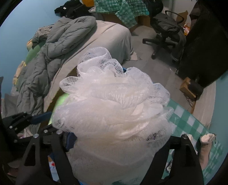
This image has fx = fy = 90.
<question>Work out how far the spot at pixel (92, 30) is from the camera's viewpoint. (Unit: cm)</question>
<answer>Around 82.6 cm</answer>
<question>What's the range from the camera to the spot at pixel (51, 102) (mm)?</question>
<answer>Around 199 mm</answer>
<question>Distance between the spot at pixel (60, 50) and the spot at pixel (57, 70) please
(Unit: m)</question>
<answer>Around 0.200 m</answer>
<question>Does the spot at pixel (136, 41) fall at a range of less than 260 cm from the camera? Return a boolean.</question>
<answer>True</answer>
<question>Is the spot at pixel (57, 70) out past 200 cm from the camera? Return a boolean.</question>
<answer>False</answer>
